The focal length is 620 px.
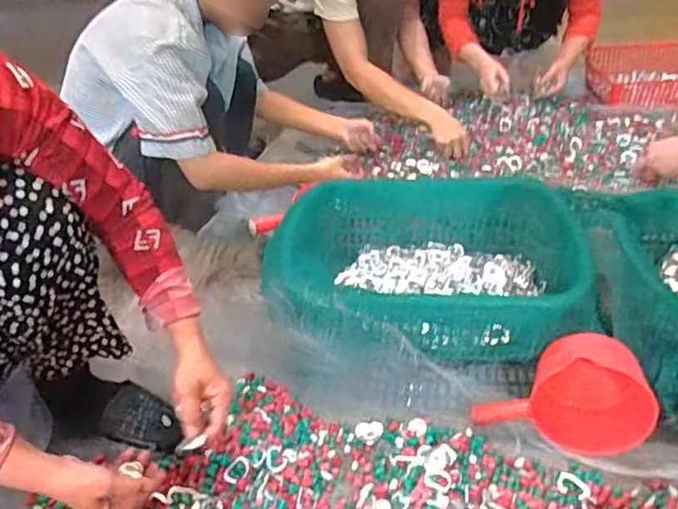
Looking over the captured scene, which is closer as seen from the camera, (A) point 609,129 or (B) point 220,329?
(B) point 220,329

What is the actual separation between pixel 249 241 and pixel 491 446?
66.3 cm

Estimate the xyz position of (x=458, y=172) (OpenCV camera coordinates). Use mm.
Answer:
(296, -203, 1521)

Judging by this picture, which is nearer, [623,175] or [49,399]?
[49,399]

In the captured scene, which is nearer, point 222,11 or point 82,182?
point 82,182

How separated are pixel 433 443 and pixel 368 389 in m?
0.123

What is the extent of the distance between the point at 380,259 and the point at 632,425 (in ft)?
1.688

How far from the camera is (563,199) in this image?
1077mm

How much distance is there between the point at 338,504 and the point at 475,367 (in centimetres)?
30.7

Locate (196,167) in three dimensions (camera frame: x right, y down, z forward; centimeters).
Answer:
(-29.1, -17.7, 125.1)

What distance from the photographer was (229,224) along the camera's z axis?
4.688 ft

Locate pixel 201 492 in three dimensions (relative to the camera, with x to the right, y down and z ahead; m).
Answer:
(-0.175, 0.304, 0.784)

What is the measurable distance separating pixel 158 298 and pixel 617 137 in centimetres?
126.8

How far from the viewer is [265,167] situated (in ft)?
4.341

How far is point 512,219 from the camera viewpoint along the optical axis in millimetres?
1154

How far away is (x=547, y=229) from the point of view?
3.588 ft

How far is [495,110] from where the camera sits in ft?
5.484

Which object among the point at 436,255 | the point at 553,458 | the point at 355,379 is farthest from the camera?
the point at 436,255

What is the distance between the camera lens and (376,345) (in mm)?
899

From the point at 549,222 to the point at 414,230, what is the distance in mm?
248

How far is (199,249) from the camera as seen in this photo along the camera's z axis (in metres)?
1.314

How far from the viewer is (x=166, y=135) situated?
122.1 centimetres

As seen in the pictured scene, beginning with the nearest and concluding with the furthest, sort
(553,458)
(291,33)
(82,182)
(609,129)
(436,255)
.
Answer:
(82,182), (553,458), (436,255), (609,129), (291,33)
